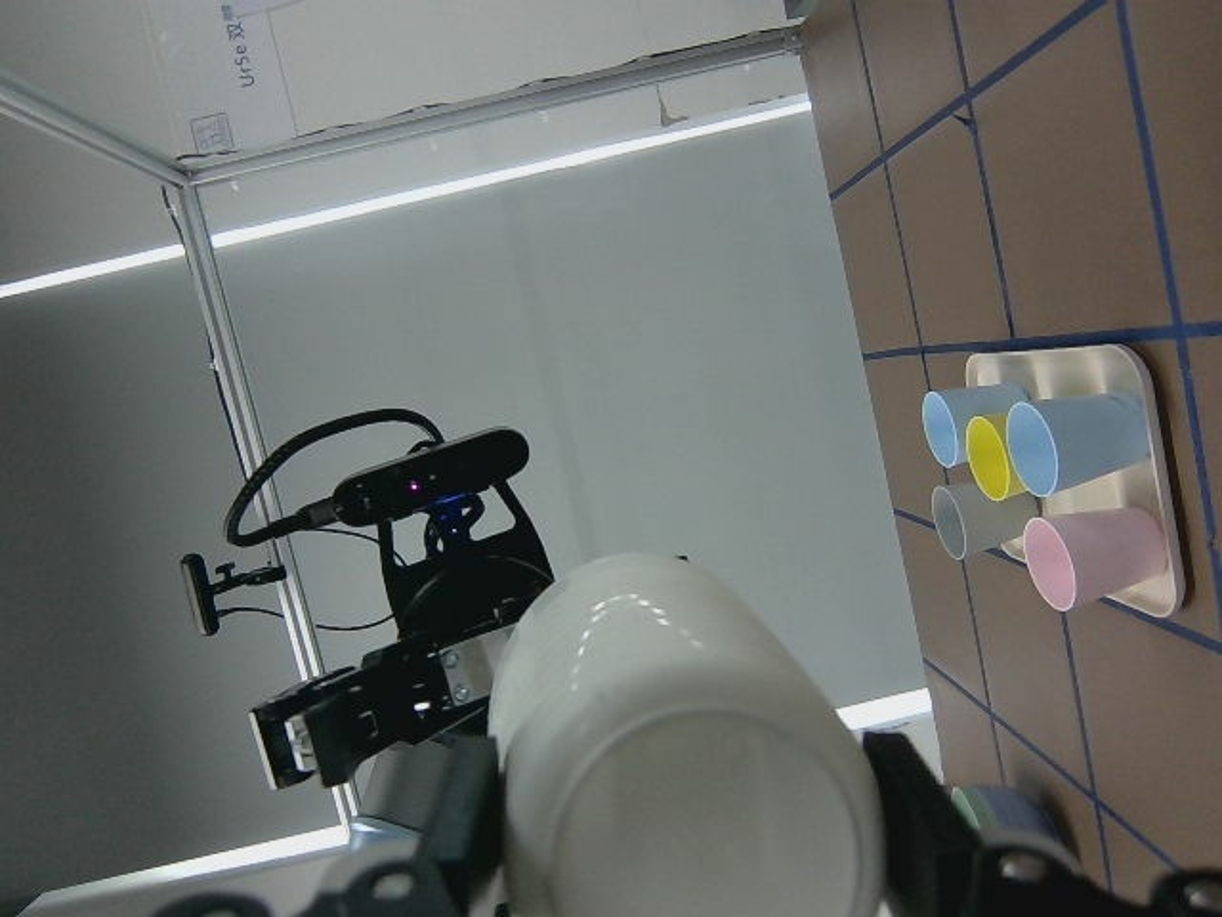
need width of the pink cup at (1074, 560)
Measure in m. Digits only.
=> 0.067
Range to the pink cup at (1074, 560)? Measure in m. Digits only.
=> 0.670
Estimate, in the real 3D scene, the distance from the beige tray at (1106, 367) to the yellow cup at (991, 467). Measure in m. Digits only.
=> 0.127
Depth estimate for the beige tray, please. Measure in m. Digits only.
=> 0.701
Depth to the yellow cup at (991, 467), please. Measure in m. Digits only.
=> 0.780
